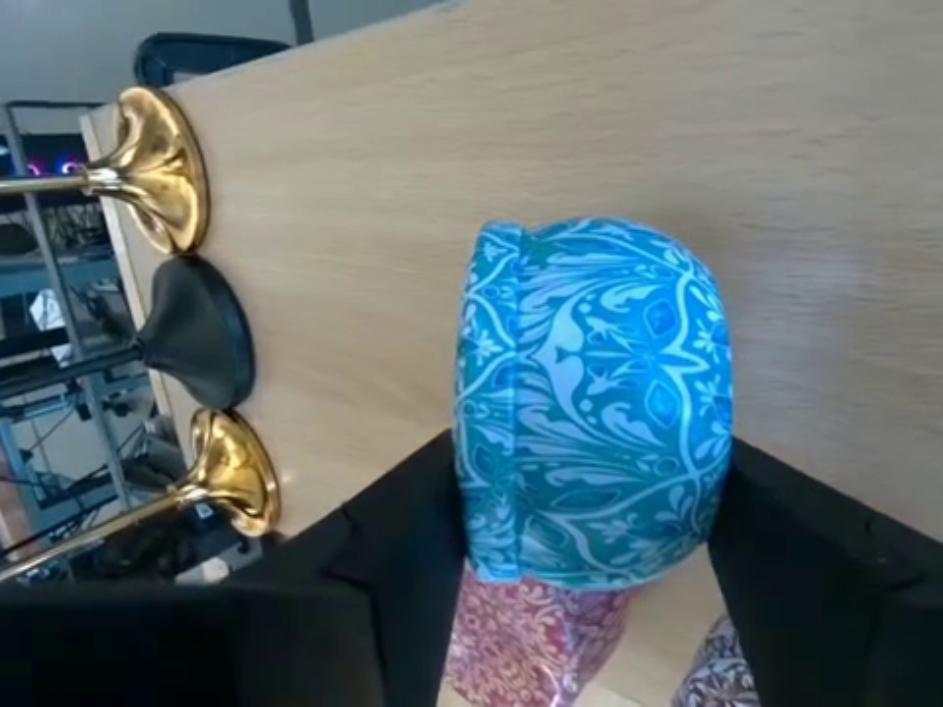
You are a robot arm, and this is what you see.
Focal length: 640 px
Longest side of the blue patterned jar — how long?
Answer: 5.6 centimetres
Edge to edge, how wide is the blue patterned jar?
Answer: 3.8 centimetres
